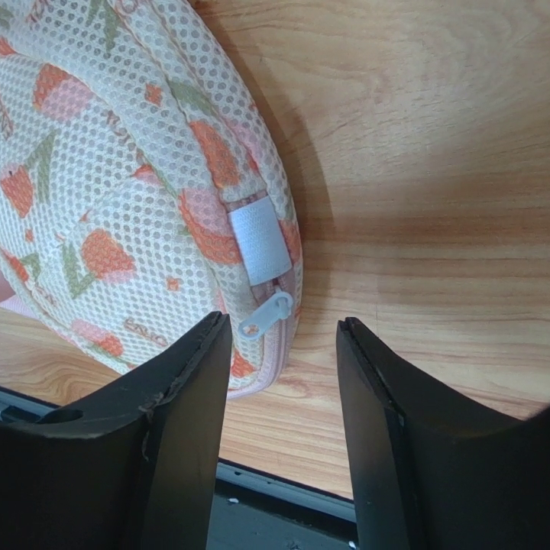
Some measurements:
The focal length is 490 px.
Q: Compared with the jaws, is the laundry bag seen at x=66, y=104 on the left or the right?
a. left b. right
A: a. left
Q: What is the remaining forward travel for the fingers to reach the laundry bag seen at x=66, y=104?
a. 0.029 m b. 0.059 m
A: b. 0.059 m
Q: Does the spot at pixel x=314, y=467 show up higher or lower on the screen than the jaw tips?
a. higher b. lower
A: b. lower
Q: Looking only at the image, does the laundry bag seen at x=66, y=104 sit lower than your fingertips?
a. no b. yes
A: a. no
